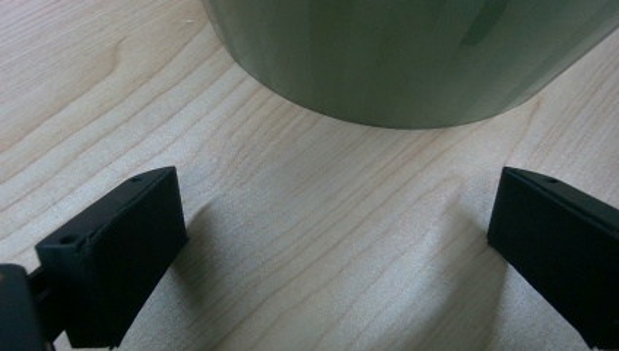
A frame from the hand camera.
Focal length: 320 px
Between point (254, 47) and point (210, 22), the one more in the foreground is point (254, 47).
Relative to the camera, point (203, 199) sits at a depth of 0.101m.
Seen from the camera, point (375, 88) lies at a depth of 0.093m.
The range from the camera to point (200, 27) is 0.132m.
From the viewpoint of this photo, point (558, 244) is 0.066m away.
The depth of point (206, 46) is 0.128m.
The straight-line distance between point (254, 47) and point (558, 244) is 0.096m.
